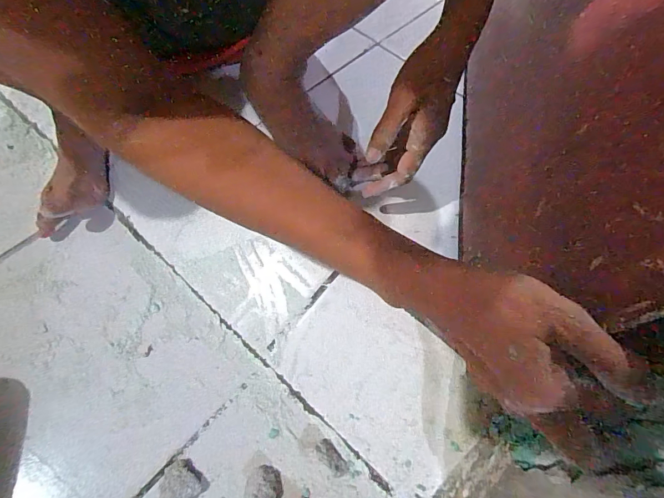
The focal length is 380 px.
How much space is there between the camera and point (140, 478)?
31.4 cm

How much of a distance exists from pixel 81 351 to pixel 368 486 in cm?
30.2

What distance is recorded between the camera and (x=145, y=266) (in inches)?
16.04

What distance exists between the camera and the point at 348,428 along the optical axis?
1.148ft

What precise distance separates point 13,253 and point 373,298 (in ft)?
1.29

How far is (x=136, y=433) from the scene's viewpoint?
0.33m

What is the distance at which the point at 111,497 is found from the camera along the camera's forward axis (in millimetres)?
303

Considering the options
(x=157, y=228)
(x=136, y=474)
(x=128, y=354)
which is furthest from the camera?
(x=157, y=228)

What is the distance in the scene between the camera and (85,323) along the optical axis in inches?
14.50

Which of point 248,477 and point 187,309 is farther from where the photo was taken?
point 187,309

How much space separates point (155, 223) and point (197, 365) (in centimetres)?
17.1

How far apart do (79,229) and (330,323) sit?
0.31 meters

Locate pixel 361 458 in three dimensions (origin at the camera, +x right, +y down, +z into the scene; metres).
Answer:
(0.027, 0.191, 0.344)

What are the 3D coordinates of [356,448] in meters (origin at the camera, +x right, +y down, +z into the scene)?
(0.022, 0.184, 0.345)

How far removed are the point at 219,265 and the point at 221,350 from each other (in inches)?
3.50

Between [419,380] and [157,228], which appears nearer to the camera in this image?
[419,380]

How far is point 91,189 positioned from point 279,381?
30.5cm

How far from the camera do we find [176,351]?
370mm

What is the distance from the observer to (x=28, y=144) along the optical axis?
1.523ft

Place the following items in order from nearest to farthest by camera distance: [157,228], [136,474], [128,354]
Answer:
1. [136,474]
2. [128,354]
3. [157,228]

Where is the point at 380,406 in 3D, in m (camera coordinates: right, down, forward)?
(0.045, 0.147, 0.352)

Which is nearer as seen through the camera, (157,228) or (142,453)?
(142,453)

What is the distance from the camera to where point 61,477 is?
303mm
